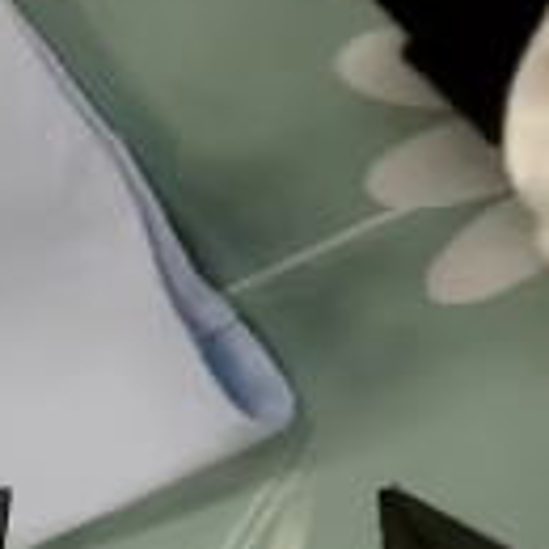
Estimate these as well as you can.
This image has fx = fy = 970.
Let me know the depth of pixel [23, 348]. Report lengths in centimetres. 23.8 cm
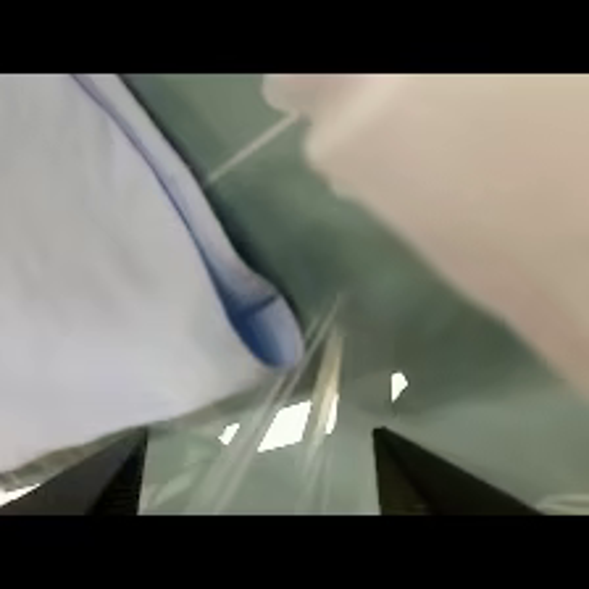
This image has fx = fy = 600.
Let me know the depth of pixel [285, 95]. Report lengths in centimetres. 14.2 cm
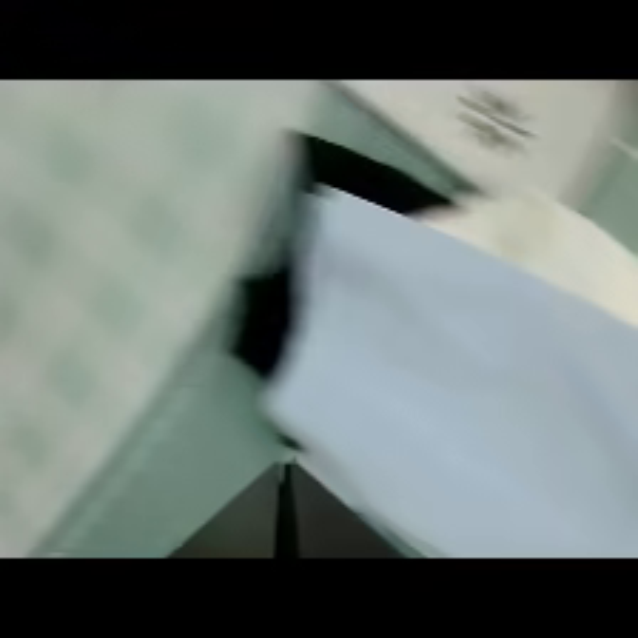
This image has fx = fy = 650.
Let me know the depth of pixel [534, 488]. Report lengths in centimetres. 43.6 cm
